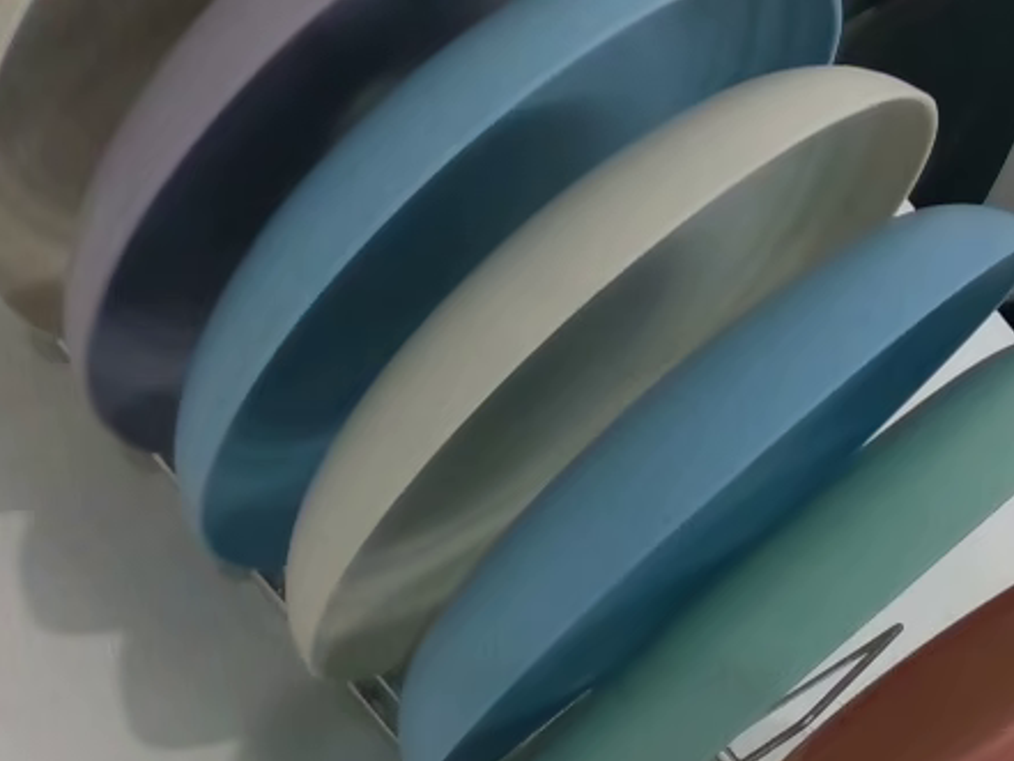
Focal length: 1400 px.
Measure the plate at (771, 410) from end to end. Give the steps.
True size ≈ 17.9 cm
Edges: (401, 736), (994, 210)
Size in the image = √((994 - 401)² + (736 - 210)²) = 793 px
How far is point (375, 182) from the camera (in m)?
0.269
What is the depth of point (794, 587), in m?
0.275
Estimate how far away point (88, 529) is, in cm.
36.6
